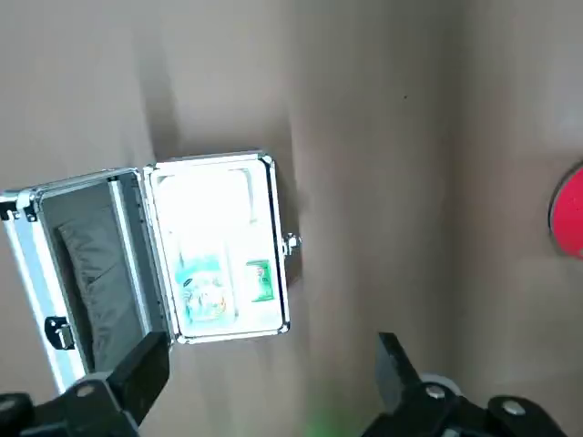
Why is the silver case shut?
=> It isn't shut; the case is open.
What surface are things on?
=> They are on a plain, smooth, brownish-grey surface.
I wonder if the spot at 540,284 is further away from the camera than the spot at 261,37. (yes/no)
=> Yes.
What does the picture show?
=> An open silver case with a few items inside sits on a plain surface, with a red round object at the right edge and black gripper fingers at the bottom.
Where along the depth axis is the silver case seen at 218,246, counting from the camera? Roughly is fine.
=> 49 centimetres.
